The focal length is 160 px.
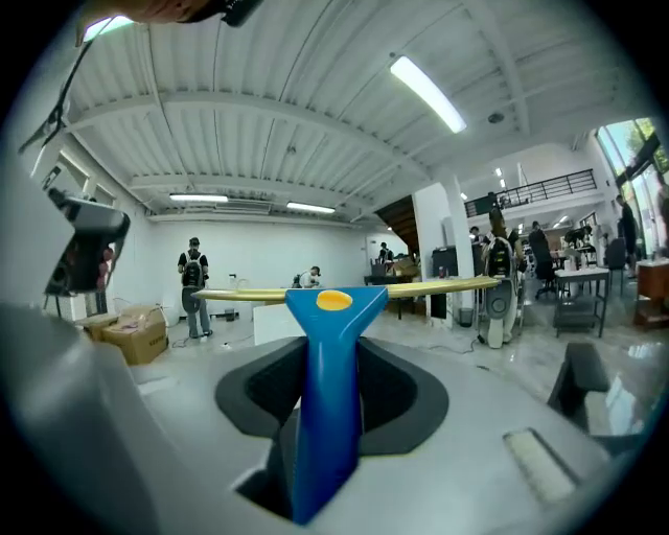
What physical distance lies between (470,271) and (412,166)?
6.602 ft

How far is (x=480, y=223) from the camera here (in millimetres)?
5309

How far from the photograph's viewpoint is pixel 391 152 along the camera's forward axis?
2062 millimetres

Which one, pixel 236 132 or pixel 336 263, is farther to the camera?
pixel 336 263

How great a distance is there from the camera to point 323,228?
5.154 m

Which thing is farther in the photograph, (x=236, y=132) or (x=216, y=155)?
(x=216, y=155)

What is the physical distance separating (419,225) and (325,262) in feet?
9.930

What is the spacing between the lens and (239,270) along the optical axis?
393.2cm

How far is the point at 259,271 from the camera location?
4175 millimetres

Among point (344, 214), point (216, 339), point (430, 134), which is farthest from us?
point (344, 214)

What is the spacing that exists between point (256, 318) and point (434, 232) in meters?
3.861

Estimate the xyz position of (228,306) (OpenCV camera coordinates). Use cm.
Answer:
(-286.7, 117.1, 368.5)

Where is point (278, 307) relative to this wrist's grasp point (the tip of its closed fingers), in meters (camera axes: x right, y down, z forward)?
(-0.820, 0.598, 2.071)

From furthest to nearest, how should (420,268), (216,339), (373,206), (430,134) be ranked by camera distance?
1. (373,206)
2. (420,268)
3. (216,339)
4. (430,134)

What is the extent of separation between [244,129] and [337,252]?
423.2 cm

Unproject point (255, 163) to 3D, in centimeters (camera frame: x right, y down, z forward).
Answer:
(-135.3, -168.9, 225.2)

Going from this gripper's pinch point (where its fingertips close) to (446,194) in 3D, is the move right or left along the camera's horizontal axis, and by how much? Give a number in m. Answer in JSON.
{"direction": "right", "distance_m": 2.026}

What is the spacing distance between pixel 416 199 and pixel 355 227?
263.3 cm

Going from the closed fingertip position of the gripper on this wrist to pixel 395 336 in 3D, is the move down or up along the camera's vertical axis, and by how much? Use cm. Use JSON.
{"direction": "down", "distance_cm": 103.4}

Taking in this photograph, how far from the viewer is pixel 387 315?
319.1 centimetres

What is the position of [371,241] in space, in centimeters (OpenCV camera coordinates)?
(139.9, -82.0, 598.5)

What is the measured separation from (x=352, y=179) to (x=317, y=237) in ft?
7.789

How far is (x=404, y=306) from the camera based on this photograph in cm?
335.8

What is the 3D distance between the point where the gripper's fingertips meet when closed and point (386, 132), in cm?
263.0

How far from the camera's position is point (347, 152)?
2.233 meters

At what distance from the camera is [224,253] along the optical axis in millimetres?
3770

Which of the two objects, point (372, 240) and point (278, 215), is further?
point (372, 240)
